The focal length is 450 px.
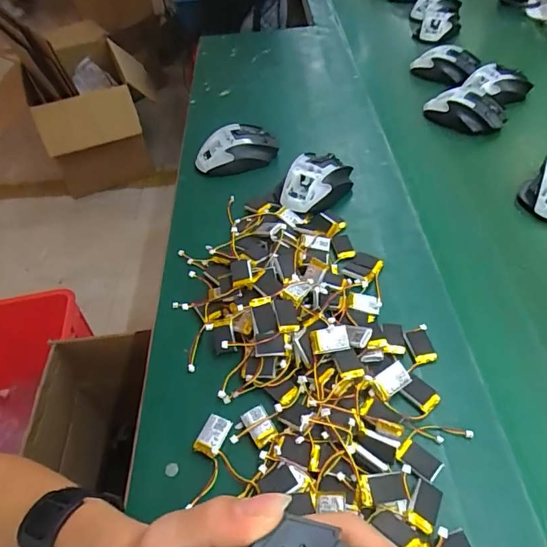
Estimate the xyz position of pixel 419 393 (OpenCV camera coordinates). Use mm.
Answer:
(123, 101, 378)

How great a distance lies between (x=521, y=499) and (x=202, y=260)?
0.359 metres

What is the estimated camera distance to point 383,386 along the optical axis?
37.4 centimetres

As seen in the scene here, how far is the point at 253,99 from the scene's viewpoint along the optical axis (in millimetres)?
846

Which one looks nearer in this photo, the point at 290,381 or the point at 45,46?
the point at 290,381

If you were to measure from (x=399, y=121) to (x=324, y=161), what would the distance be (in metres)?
0.257

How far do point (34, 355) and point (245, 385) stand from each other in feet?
3.173

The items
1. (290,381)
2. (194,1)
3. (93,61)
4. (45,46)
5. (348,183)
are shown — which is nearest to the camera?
(290,381)

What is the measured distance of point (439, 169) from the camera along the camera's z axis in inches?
30.32

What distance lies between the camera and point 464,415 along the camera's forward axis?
376 millimetres

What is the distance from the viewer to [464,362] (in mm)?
419

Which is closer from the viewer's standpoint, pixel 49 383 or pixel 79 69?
pixel 49 383

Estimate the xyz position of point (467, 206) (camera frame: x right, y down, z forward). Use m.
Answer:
(0.337, -0.117, 0.787)

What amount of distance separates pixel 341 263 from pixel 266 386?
0.170 meters

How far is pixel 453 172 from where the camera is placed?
76.8 cm

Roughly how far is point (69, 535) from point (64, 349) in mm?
649

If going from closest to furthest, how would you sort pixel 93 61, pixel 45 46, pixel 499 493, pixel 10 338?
pixel 499 493, pixel 10 338, pixel 45 46, pixel 93 61

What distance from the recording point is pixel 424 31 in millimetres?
879

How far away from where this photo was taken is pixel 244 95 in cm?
84.1

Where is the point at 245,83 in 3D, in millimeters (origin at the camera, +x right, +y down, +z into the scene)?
(-52, -355, 845)

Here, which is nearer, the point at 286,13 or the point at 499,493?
the point at 499,493

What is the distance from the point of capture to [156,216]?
1750 millimetres

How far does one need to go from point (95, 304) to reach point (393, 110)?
1235mm
